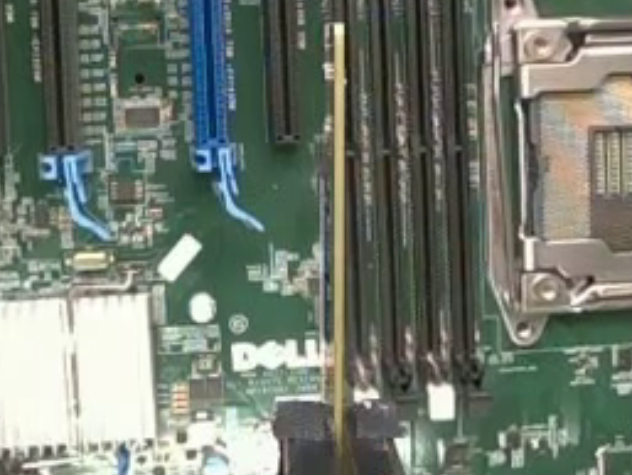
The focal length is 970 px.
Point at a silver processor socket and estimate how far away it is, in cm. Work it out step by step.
Position in the image: (618, 158)
Endpoints: (607, 21), (621, 308)
Apparent size = √((621 - 607)² + (308 - 21)²) = 287 px
Physical size ≈ 8.2 cm
Distance = focal length × physical size / apparent size = 970 × 8.2 / 287 = 27.7 cm
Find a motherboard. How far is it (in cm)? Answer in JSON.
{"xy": [141, 25], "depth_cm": 27.0}
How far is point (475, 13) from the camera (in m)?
0.28
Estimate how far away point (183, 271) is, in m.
0.27
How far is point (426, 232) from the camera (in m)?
0.28
